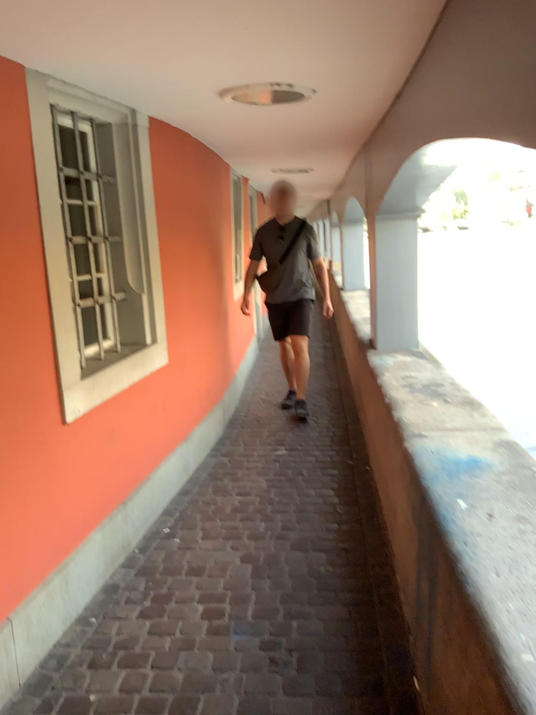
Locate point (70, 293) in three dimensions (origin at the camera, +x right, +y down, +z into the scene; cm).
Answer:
(-77, -24, 232)

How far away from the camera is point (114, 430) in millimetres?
2641

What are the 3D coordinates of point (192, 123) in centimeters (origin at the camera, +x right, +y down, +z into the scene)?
(-39, -117, 301)

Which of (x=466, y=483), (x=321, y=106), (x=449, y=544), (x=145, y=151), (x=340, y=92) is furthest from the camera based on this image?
(x=145, y=151)

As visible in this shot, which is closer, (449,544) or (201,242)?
(449,544)

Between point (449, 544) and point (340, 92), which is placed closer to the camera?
point (449, 544)

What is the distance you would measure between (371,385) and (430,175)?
117cm

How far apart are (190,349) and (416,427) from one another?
167 cm

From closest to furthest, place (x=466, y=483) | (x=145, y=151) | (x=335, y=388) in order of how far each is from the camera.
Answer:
(x=466, y=483) → (x=145, y=151) → (x=335, y=388)

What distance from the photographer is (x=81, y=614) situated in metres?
2.30

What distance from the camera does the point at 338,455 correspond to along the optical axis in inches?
148

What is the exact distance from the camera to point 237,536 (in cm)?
281

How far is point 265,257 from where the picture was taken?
447 cm

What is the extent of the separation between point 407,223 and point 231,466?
6.02ft

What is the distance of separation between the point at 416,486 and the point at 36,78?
6.32 feet

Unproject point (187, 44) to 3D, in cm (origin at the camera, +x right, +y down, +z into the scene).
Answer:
(-24, -91, 174)

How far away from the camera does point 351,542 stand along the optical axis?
8.95 ft

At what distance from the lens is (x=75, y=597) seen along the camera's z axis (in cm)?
229

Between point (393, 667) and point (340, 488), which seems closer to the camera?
point (393, 667)

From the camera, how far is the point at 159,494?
308 cm

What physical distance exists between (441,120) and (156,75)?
1042 mm

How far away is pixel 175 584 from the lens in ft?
8.06

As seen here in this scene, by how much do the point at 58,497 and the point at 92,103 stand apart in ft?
5.22
